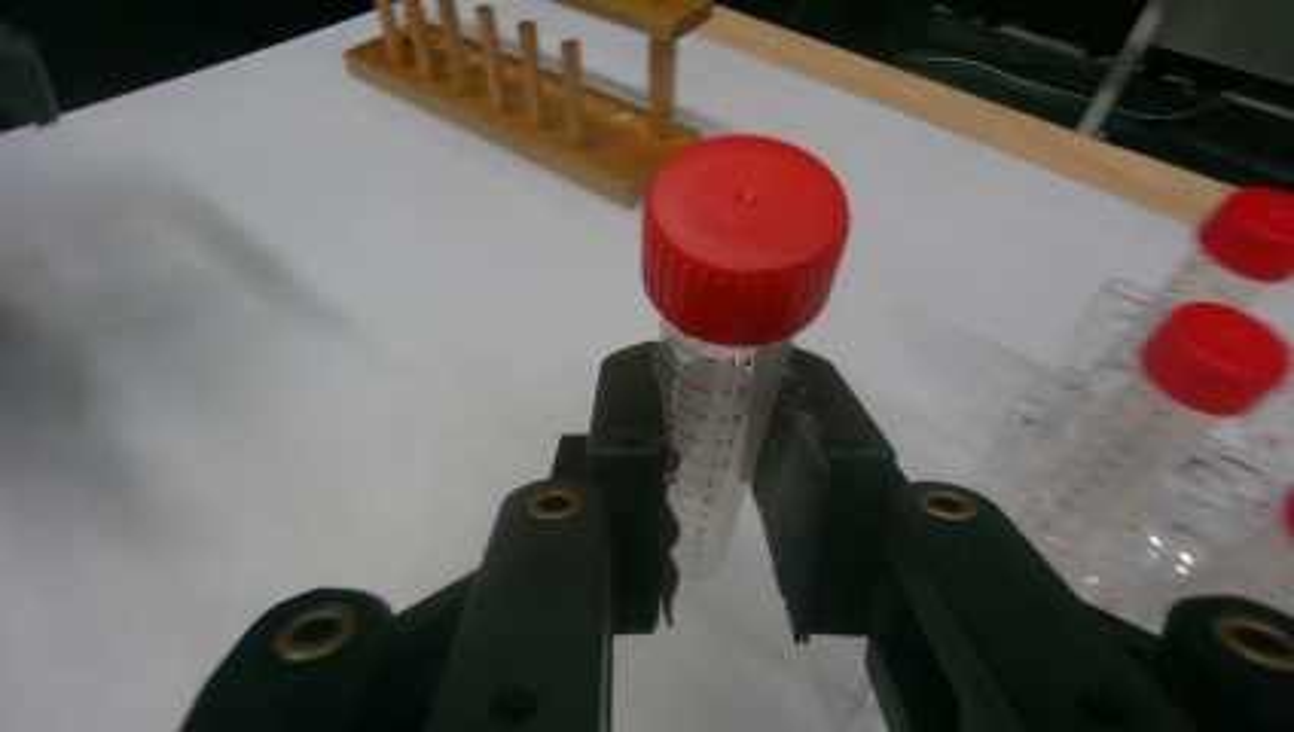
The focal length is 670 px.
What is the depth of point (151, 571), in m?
0.218
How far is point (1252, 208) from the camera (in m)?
0.147
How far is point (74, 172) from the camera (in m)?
0.362
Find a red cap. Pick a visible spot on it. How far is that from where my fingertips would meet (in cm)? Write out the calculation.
Where the fingertips would meet: at (698, 404), depth ≈ 11.2 cm
Red cap: at (749, 205), depth ≈ 6.2 cm
Ahead = object depth - fingertip depth = 6.2 - 11.2 = -5.0 cm
Right of the fingertips ≈ 0.1 cm
Down from the fingertips ≈ -2.1 cm
Total distance = √(ahead² + right² + down²) = √((-5.0)² + 0.1² + (-2.1)²) = 5.4 cm
